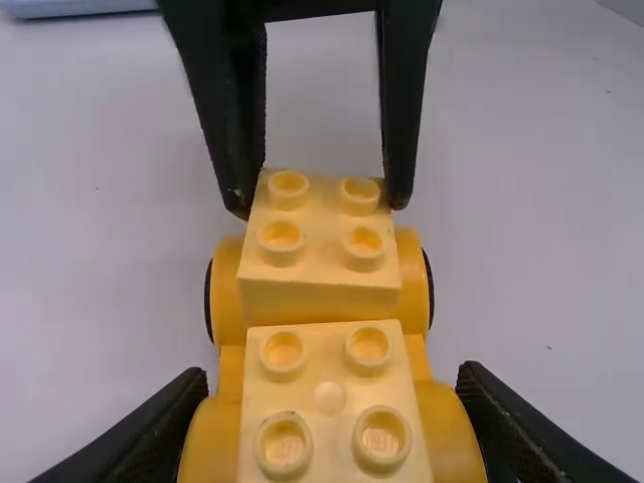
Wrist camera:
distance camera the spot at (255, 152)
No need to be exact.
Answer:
0.10 metres
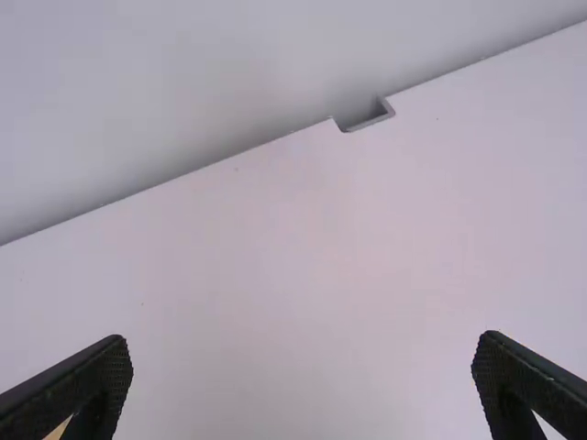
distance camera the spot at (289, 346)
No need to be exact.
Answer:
0.29 metres
